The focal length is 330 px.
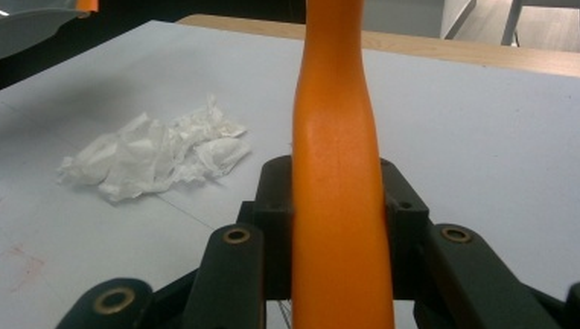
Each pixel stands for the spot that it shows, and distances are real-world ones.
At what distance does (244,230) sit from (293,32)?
1.687ft

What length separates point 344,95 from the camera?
0.092m

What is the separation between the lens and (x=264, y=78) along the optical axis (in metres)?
0.400

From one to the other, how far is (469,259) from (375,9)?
78.45 inches

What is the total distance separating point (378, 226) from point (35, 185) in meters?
0.350

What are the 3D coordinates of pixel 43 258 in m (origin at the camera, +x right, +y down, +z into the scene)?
(-0.182, 0.069, 0.246)

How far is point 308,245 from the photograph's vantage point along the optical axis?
0.075 m

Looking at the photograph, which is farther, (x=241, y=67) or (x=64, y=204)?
(x=241, y=67)

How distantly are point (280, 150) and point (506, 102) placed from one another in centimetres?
21.1

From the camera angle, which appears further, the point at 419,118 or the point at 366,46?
the point at 366,46

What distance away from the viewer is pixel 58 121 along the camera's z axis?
15.74 inches

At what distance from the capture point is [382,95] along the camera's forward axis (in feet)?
1.102

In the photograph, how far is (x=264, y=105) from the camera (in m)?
0.355

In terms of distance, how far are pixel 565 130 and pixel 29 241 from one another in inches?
17.11

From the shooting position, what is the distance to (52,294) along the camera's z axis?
221mm

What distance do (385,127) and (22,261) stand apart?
1.008 feet

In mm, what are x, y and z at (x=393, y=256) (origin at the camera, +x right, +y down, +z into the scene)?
(24, 22, 77)

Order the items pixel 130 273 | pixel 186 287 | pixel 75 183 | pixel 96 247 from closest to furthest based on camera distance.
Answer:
1. pixel 186 287
2. pixel 130 273
3. pixel 96 247
4. pixel 75 183

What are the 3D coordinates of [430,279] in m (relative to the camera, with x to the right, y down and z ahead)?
(0.031, 0.025, 0.072)

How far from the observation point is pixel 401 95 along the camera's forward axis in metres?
0.331

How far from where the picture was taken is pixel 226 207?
0.837ft

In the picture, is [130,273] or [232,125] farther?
[232,125]

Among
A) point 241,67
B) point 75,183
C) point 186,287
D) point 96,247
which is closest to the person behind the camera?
point 186,287
